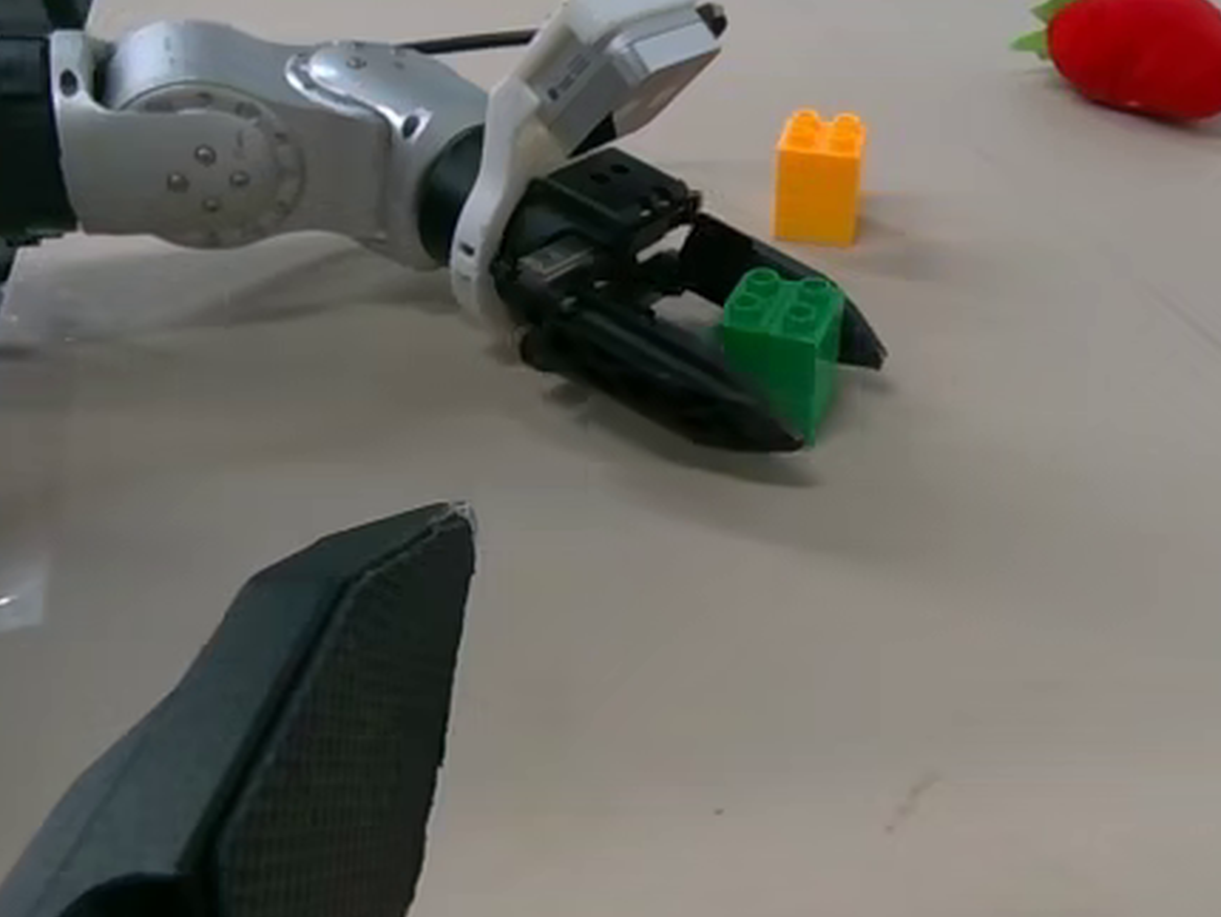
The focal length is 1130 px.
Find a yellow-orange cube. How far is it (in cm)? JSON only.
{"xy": [822, 180], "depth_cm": 40.4}
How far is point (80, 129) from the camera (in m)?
0.306
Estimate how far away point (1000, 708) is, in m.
0.249
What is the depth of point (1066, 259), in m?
0.421
